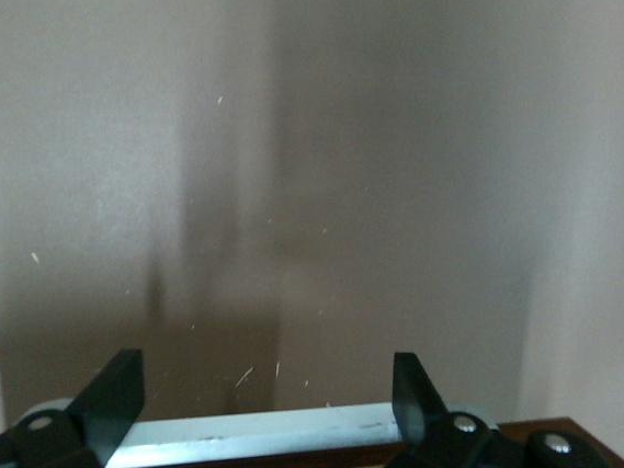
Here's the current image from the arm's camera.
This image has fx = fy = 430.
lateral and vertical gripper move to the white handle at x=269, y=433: 0 centimeters right / 1 centimeter down.
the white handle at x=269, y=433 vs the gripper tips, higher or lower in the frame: Lower.
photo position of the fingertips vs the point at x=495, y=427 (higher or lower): Higher.
